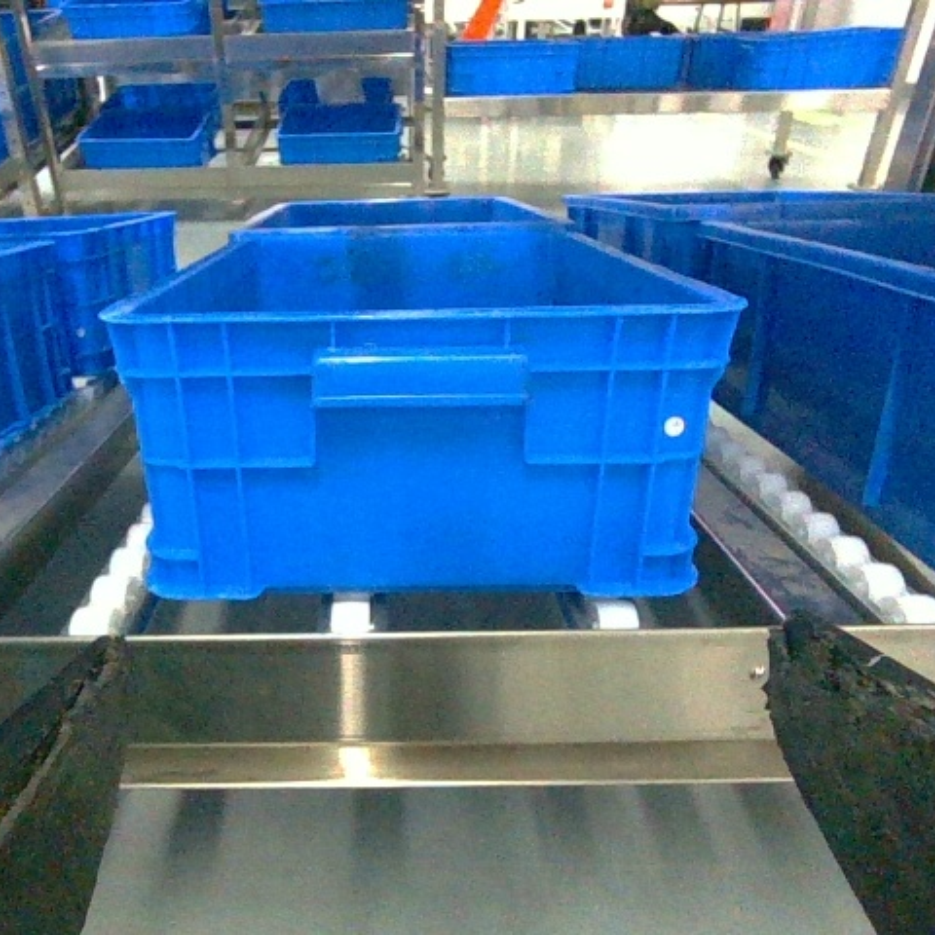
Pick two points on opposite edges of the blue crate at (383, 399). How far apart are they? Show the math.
Real size ~ 28.9 cm
Edge pixels: (133, 401), (710, 398)
Size in pixels = sqrt((710 - 133)**2 + (401 - 398)**2) = 577 px
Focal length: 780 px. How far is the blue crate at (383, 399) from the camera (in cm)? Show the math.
Depth = focal length * real size / size in pixels = 780 * 28.9 / 577 = 39.1 cm
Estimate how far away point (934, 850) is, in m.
0.071
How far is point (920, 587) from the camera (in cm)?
46.5
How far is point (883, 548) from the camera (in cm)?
52.4
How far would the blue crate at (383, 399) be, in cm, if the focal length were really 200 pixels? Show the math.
Depth = focal length * real size / size in pixels = 200 * 28.9 / 577 = 10.0 cm
